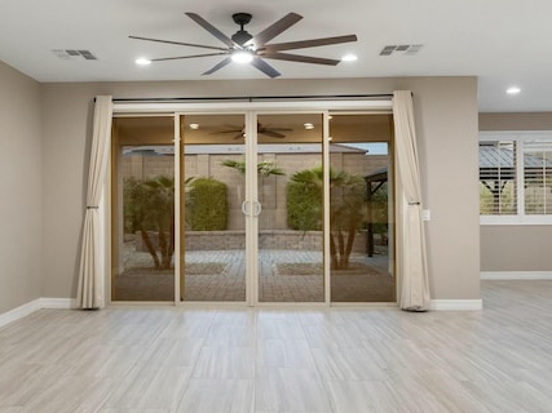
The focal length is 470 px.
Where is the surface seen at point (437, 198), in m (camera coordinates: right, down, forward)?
(1.89, -0.10, 5.70)

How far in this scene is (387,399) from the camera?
295cm

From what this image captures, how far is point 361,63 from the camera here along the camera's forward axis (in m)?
5.16

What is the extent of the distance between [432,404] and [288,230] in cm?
308

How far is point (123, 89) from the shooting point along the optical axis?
5561 millimetres

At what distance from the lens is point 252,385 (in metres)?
3.12

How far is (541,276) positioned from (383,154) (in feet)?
13.6

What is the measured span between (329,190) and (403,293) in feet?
4.86

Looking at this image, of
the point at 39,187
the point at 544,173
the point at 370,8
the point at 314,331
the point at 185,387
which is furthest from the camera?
the point at 544,173

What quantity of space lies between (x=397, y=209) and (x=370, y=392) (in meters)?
3.07

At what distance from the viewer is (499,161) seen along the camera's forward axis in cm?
814

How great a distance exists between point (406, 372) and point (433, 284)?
2.38 meters

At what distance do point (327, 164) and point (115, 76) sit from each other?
2741mm

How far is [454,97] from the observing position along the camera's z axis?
5723 millimetres

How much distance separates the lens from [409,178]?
18.4 feet

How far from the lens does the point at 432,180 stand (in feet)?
18.7

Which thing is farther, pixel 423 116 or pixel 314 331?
pixel 423 116

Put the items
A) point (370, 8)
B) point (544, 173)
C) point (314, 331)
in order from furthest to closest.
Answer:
point (544, 173) > point (314, 331) > point (370, 8)

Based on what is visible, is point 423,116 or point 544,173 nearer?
point 423,116

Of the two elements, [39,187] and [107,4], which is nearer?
[107,4]

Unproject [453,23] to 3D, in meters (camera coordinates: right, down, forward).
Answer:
(1.48, -1.55, 4.12)

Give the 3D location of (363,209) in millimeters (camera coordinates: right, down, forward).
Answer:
(1059, 41, 5826)

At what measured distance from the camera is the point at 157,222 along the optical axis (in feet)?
18.6
